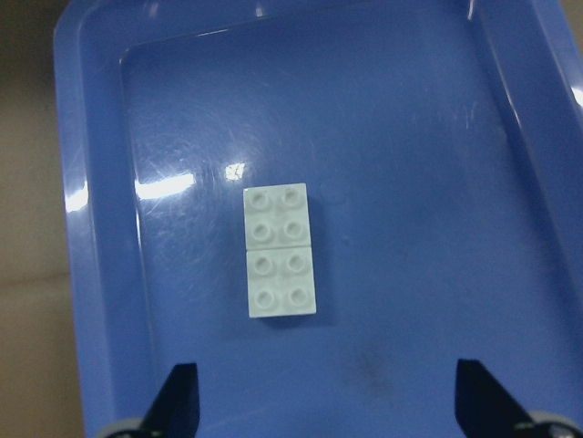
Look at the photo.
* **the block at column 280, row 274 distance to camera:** 20 cm
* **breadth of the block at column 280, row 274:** 3 cm
